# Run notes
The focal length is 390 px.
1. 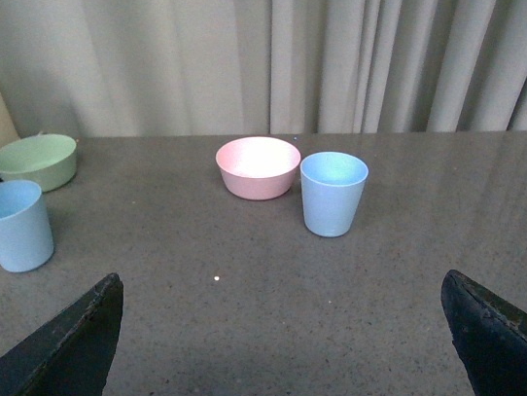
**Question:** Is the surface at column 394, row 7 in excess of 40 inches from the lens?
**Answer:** No

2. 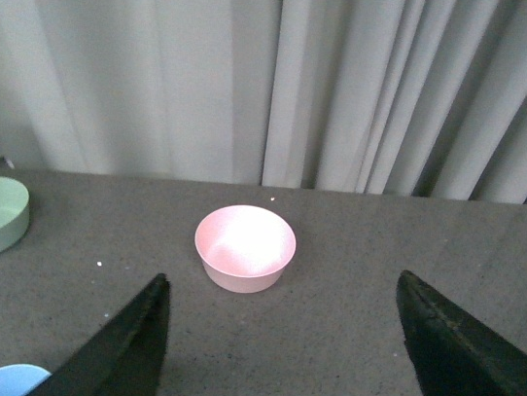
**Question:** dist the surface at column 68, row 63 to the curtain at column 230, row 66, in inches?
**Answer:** 8.4

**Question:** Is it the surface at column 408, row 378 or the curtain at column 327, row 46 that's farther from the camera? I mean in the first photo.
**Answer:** curtain at column 327, row 46

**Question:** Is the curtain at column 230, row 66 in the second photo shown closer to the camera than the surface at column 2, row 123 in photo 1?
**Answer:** Yes

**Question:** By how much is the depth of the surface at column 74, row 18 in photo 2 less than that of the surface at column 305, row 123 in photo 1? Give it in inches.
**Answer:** 10.6

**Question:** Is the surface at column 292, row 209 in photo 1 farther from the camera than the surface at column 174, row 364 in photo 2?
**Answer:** Yes

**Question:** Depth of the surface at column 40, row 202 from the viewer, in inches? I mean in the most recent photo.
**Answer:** 21.9

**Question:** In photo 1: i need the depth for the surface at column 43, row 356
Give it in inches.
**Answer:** 2.6

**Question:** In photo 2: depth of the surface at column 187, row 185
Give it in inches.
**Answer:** 24.6

